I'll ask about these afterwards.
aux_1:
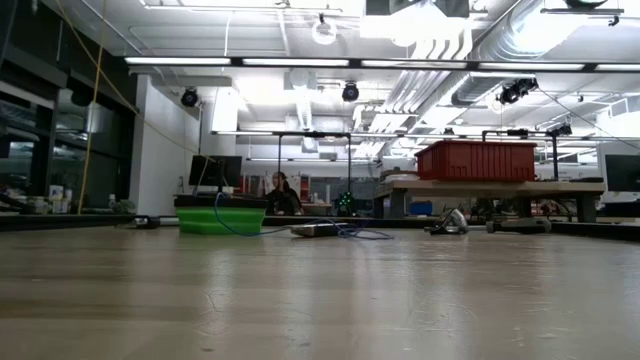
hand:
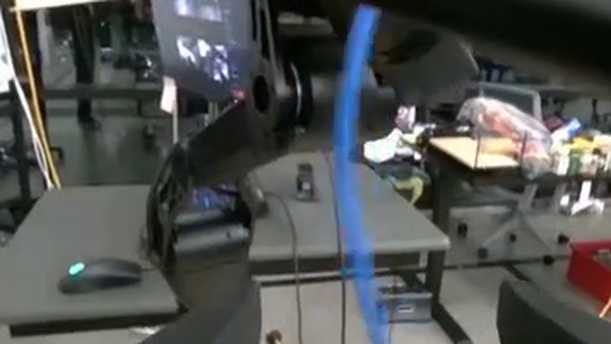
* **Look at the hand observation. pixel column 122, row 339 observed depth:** 2.32 m
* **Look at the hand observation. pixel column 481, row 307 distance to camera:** 2.66 m
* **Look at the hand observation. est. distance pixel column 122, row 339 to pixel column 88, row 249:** 1.45 m
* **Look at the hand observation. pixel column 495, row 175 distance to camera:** 2.16 m
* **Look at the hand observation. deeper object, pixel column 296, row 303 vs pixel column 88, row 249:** pixel column 296, row 303
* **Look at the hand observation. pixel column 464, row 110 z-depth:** 2.59 m
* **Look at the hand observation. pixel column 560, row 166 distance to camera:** 2.20 m
